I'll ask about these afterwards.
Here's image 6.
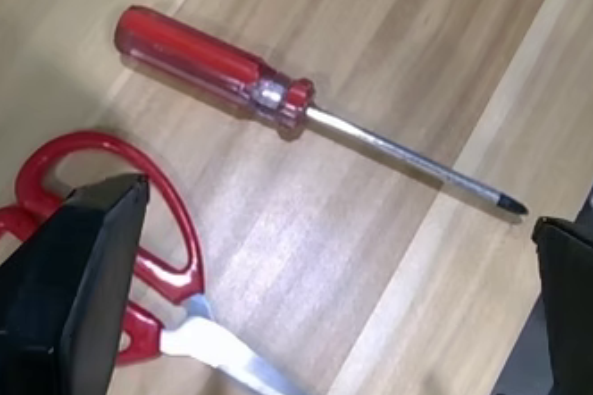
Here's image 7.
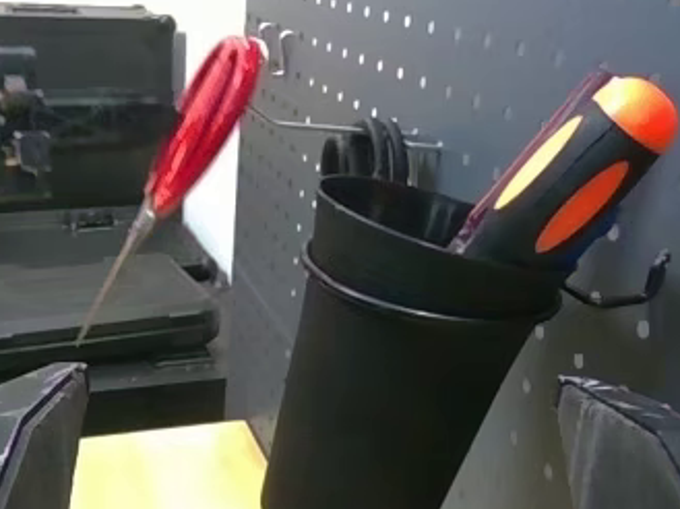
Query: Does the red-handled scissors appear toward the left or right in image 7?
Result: left
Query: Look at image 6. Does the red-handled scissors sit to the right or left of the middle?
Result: left
